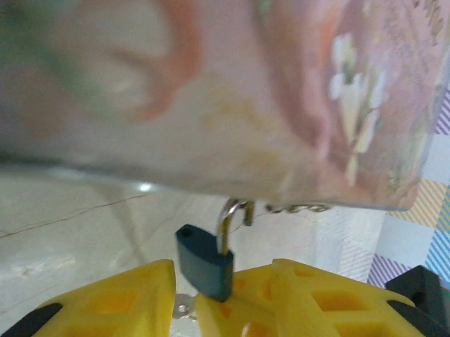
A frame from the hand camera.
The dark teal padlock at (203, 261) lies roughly 0.8 cm from the fingertips.
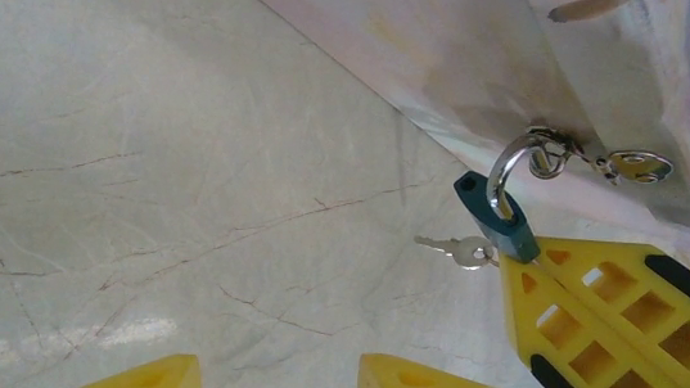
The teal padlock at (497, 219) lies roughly 8.6 cm from the fingertips.
